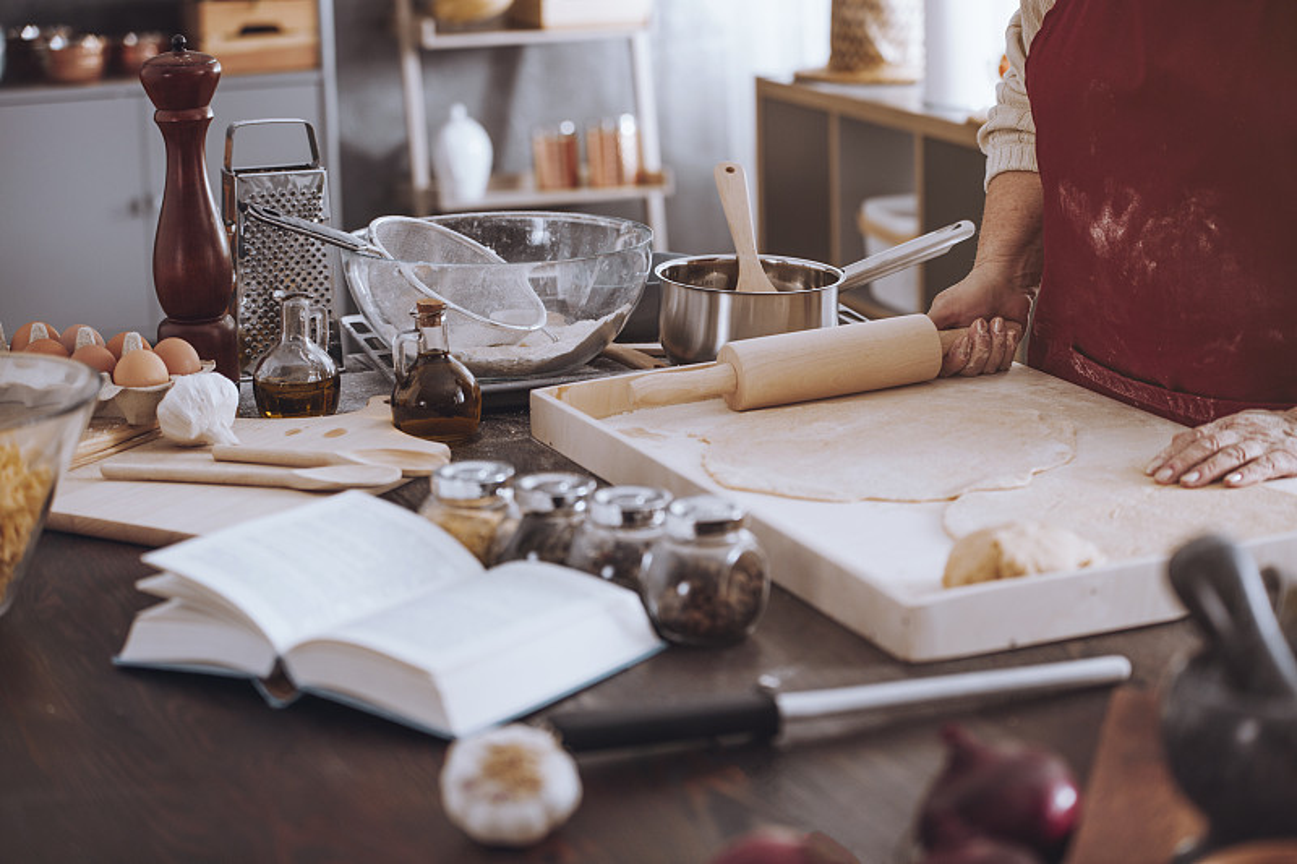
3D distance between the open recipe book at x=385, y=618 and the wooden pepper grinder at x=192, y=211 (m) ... 0.64
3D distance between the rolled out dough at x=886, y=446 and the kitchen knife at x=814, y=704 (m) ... 0.48
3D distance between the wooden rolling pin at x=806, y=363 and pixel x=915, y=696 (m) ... 0.57
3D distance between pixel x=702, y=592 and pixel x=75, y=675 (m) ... 0.38
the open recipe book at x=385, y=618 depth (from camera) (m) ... 1.27
